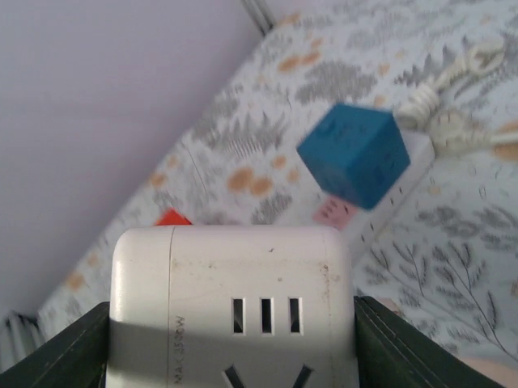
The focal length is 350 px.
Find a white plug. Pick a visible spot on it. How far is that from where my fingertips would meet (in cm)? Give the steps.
Where the fingertips would meet: at (236, 320), depth ≈ 9.5 cm
White plug: at (228, 283), depth ≈ 7.8 cm
Forward = object depth − fingertip depth = 7.8 − 9.5 = -1.7 cm
Right of the fingertips ≈ -0.2 cm
Down from the fingertips ≈ -1.5 cm
Distance = √(forward² + right² + down²) = √((-1.7)² + (-0.2)² + (-1.5)²) = 2.3 cm
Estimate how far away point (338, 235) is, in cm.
8.4
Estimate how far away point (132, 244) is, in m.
0.08
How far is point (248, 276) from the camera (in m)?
0.08
